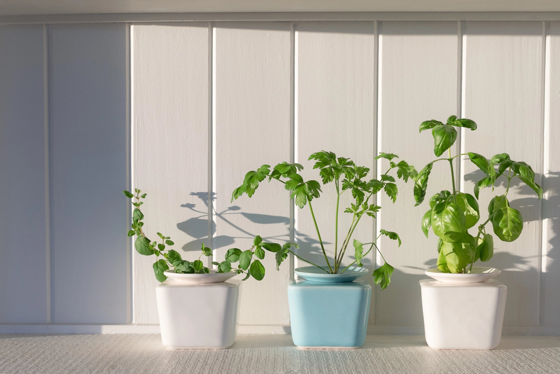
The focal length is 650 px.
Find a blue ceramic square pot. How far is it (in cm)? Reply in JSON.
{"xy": [329, 313], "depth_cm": 77.7}
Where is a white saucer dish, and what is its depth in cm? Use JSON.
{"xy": [464, 277], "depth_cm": 77.3}
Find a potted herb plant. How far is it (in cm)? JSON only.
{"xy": [457, 248], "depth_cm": 77.2}
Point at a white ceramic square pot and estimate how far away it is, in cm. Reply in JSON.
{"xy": [462, 314], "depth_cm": 77.2}
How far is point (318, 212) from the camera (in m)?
0.869
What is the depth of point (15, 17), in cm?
87.8
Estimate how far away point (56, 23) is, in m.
0.881
